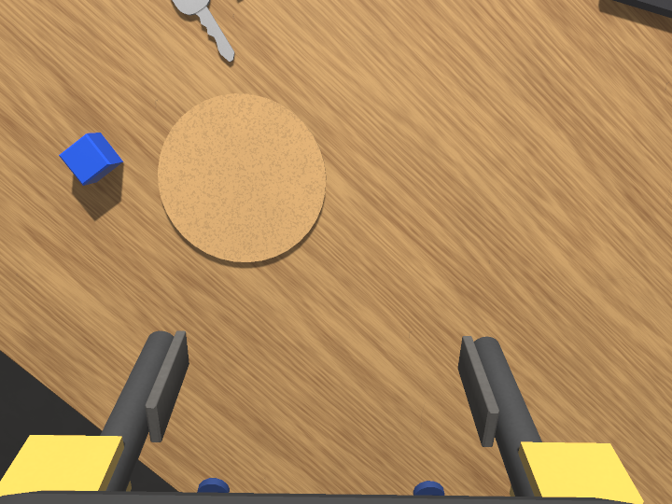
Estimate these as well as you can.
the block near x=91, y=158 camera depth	328 millimetres
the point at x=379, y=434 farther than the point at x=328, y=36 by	57 millimetres
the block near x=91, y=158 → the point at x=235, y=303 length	121 millimetres
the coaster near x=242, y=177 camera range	346 millimetres
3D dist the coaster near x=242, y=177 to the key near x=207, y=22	89 millimetres
